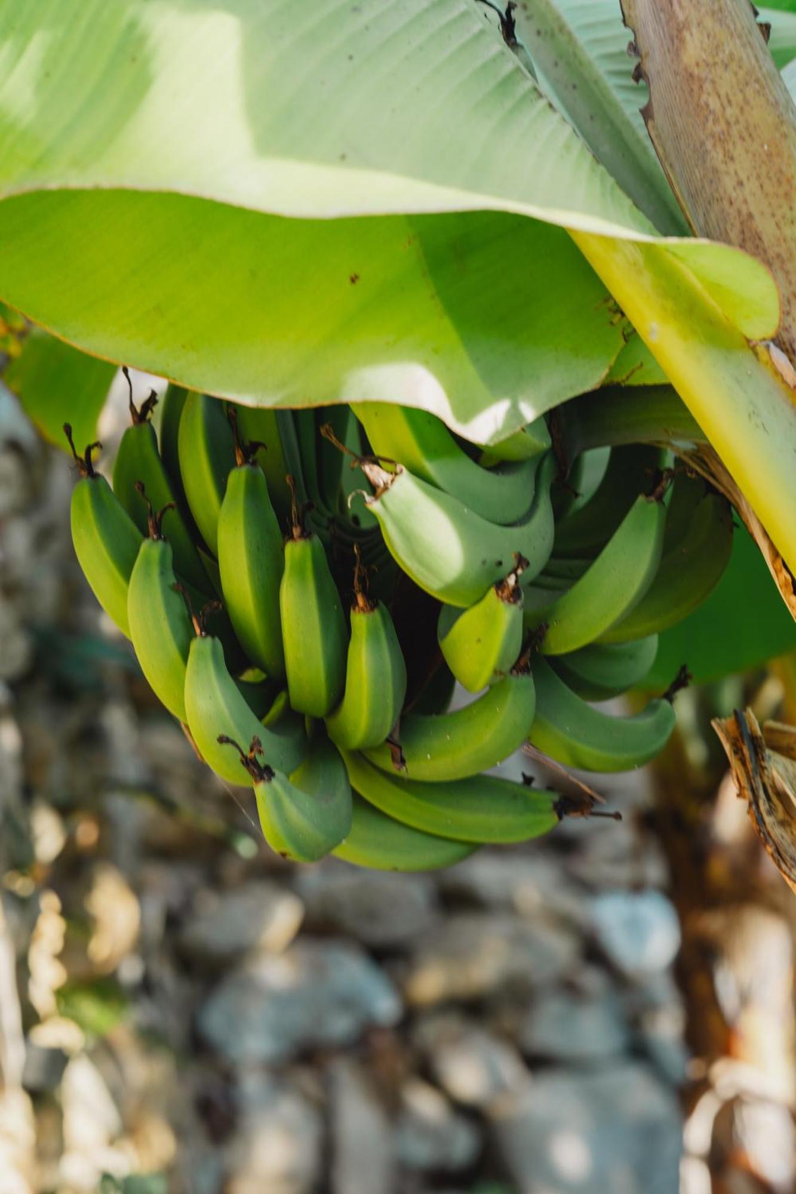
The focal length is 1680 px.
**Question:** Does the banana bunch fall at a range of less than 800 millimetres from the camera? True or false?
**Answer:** False

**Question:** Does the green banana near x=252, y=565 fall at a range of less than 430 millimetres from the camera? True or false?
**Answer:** False

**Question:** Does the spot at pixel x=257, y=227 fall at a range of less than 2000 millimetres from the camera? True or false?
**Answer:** True

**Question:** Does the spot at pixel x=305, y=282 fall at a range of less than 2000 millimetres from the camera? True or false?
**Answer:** True

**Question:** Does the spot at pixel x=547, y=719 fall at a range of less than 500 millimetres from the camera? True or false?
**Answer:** False

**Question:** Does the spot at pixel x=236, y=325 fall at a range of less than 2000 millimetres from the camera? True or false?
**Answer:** True

